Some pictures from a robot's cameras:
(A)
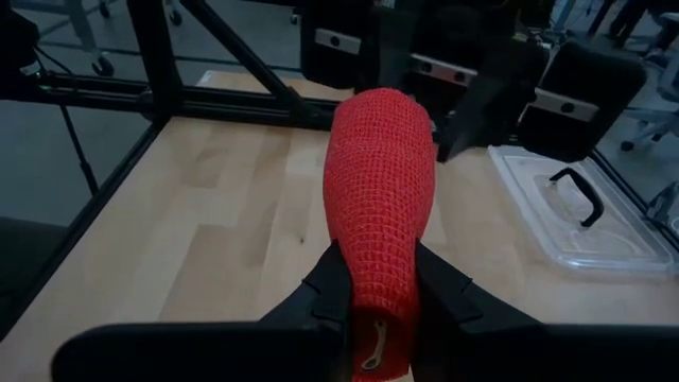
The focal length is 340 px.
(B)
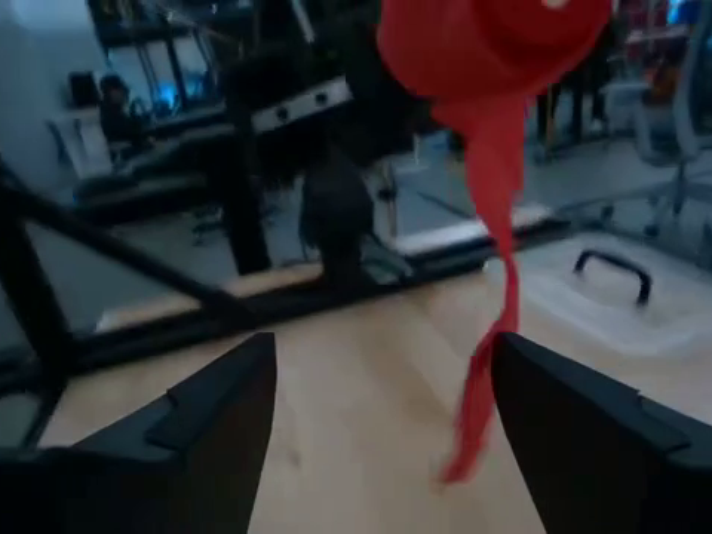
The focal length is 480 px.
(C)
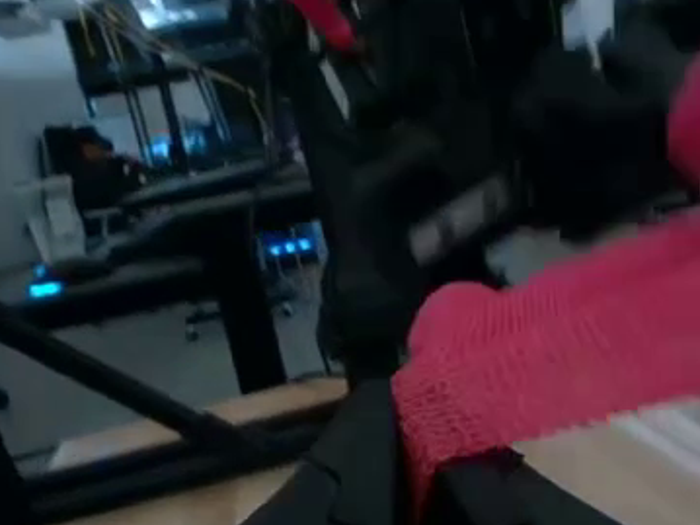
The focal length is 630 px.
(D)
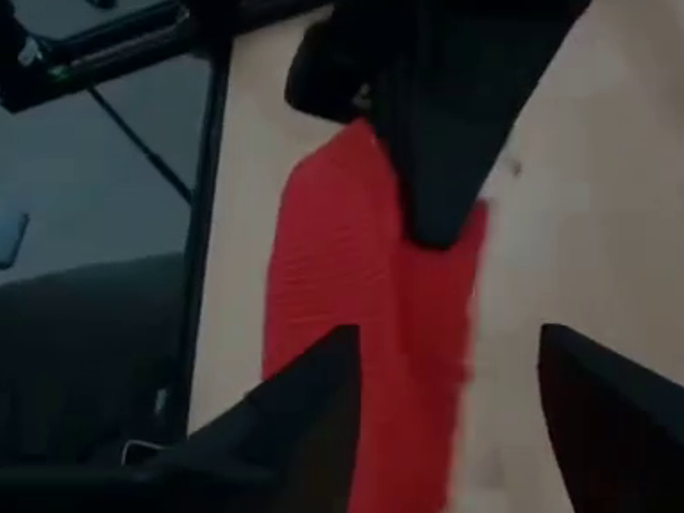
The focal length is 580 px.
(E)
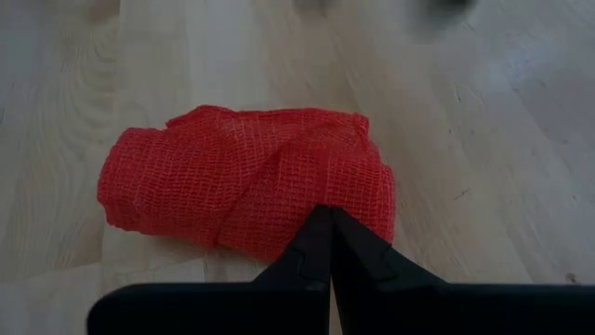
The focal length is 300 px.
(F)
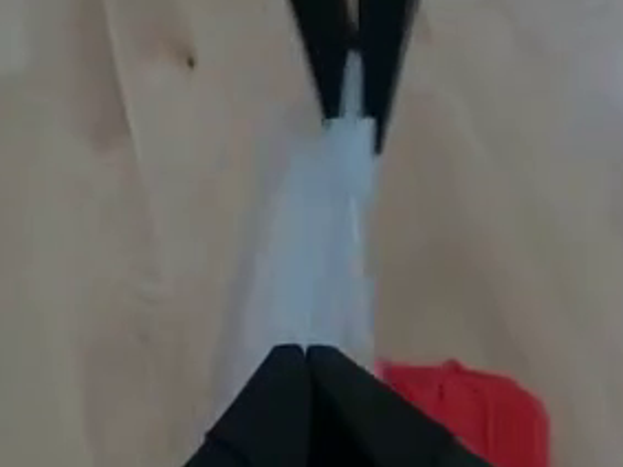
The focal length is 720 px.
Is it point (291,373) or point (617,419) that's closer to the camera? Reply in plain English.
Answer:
Comparing point (291,373) with point (617,419), the nearer to the camera is point (291,373).
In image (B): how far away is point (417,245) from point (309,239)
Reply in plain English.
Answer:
The distance of point (309,239) from point (417,245) is about 220 millimetres.
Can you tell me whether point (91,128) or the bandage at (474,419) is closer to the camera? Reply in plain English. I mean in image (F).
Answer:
In the comparison between point (91,128) and the bandage at (474,419), the closer to the camera is the bandage at (474,419).
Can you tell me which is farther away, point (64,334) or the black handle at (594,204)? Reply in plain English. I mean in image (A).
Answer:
Of point (64,334) and the black handle at (594,204), the one sitting further away is the black handle at (594,204).
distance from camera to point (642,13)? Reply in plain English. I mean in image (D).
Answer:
The distance between the lens and point (642,13) is 411 millimetres.
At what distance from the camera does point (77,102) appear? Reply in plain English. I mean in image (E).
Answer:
The scene depth at point (77,102) is 163 millimetres.
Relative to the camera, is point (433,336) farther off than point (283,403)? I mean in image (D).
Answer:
Yes
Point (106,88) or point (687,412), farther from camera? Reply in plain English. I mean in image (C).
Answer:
As for point (106,88) and point (687,412), the farther away is point (106,88).
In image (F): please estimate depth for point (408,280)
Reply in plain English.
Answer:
Point (408,280) appears at a camera distance of 331 millimetres.
